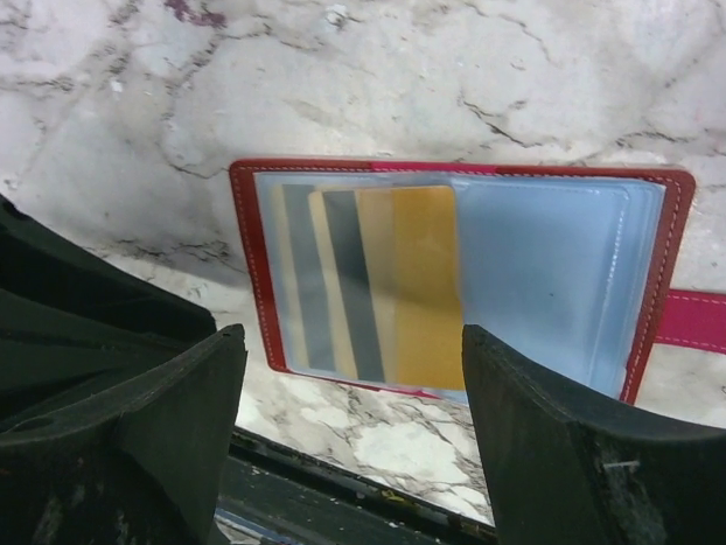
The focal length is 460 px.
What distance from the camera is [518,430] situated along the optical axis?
0.304 ft

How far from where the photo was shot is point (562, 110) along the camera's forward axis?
0.457ft

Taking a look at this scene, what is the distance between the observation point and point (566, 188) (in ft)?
0.487

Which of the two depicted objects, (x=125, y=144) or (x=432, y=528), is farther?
(x=432, y=528)

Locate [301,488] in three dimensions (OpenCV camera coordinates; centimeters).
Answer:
(-3.7, 13.0, 27.4)

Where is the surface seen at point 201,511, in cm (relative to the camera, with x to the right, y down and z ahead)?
(-3.9, 5.8, 11.0)

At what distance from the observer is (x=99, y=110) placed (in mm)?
197

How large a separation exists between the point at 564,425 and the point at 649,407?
0.132m

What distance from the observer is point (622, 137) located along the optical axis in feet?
0.449

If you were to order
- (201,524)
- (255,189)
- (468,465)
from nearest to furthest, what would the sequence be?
(201,524), (255,189), (468,465)

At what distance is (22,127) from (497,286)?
228 mm

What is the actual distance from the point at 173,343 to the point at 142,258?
8.0 centimetres

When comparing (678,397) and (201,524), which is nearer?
(201,524)

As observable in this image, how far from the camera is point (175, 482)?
3.82 inches

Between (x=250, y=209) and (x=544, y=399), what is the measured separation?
0.144 metres

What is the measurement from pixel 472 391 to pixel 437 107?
0.092 metres

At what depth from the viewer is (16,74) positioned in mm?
203

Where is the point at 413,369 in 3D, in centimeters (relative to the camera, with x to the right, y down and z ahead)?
(2.1, 4.1, 19.3)

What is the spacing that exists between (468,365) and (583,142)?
0.256ft

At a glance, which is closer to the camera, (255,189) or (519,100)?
(519,100)

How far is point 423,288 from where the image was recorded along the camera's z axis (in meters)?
0.176

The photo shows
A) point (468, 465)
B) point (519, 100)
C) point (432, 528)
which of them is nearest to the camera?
point (519, 100)

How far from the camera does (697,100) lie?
0.416 feet
